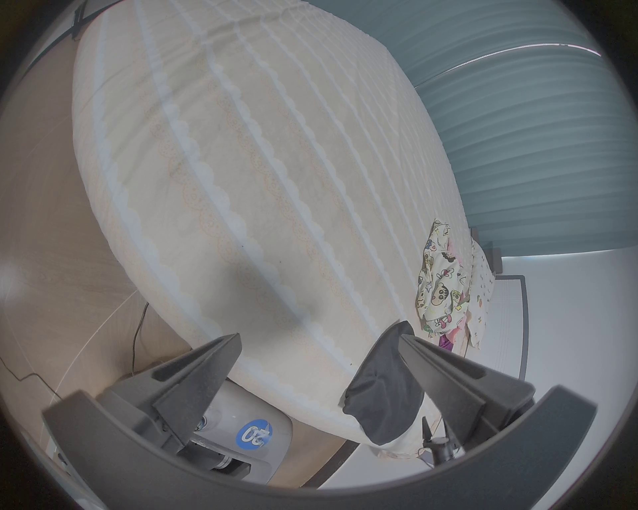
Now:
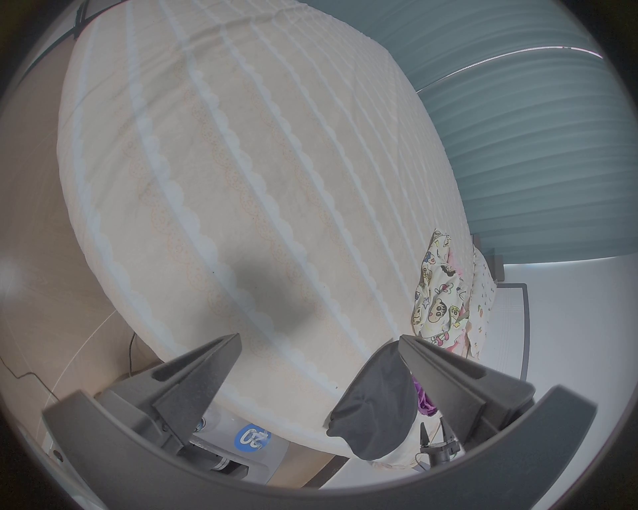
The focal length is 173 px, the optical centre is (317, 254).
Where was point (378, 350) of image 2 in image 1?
[387, 329]
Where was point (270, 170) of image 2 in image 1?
[290, 157]
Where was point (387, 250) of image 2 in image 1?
[392, 235]
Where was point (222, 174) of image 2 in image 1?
[248, 158]
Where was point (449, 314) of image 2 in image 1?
[450, 297]
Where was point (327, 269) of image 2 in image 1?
[341, 248]
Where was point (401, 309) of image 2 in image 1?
[406, 292]
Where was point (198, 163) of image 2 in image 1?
[226, 147]
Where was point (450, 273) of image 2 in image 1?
[450, 259]
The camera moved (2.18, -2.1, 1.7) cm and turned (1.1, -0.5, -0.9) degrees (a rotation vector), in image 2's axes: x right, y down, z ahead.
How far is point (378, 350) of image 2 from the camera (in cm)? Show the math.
Same point in image 1: (387, 329)
Lens distortion: too large to triangulate
Depth by eye ≈ 26.7 cm
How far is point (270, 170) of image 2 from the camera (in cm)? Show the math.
Same point in image 1: (290, 157)
Lens distortion: too large to triangulate
Depth by eye ≈ 17.4 cm
